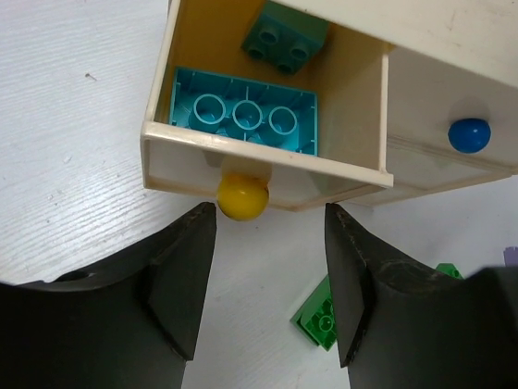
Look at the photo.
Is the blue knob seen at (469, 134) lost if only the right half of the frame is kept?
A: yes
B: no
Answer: B
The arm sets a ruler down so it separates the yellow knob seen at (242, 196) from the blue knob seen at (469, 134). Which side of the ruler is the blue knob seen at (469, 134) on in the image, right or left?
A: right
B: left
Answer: A
